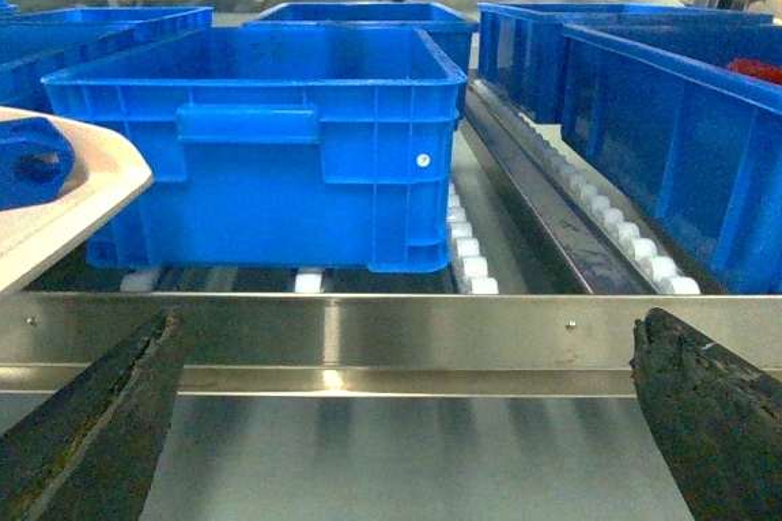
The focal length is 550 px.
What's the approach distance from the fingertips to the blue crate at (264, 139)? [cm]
28.6 centimeters

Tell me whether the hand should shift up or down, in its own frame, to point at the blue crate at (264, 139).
down

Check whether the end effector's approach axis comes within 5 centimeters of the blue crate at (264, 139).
no

